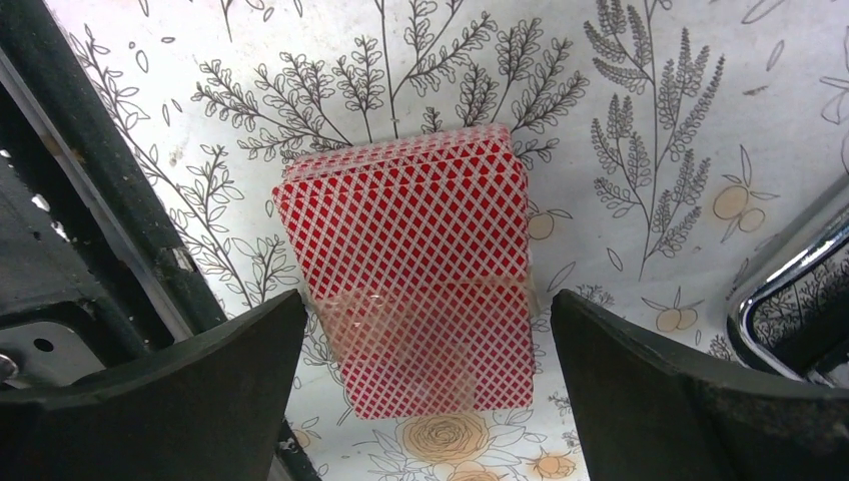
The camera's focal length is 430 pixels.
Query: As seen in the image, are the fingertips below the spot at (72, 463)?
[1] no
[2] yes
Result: [1] no
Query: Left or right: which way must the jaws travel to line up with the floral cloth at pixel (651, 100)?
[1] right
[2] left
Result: [1] right
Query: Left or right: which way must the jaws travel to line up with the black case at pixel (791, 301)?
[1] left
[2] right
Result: [2] right
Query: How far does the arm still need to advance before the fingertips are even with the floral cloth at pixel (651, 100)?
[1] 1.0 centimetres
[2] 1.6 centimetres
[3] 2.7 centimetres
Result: [3] 2.7 centimetres
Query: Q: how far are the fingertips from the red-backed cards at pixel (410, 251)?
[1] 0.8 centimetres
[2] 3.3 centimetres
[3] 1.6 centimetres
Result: [2] 3.3 centimetres
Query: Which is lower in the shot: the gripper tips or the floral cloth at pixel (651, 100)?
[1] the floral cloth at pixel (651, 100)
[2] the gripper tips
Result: [2] the gripper tips
